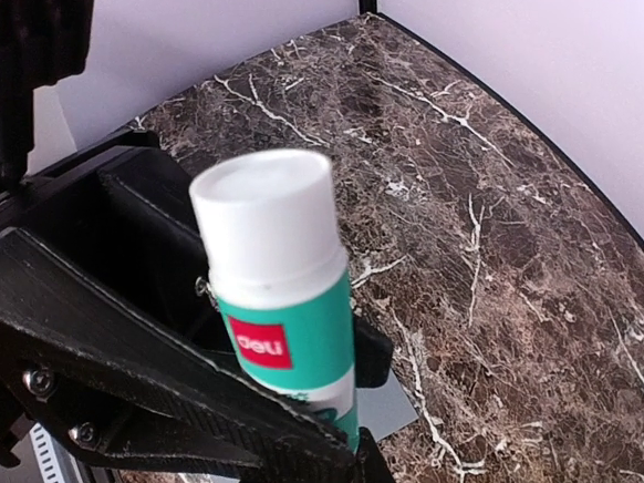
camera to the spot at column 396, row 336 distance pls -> 38 centimeters
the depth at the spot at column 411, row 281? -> 41 centimeters
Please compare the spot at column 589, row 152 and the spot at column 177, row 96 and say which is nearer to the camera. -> the spot at column 589, row 152
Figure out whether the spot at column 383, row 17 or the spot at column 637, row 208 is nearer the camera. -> the spot at column 637, row 208
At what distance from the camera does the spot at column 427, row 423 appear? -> 34 centimeters
